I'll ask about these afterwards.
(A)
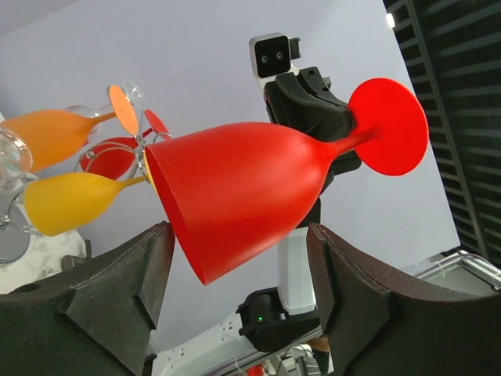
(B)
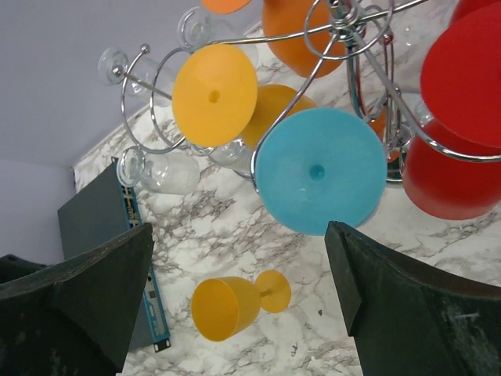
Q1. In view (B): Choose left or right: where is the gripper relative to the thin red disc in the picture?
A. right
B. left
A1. B

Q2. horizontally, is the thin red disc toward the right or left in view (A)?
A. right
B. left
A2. A

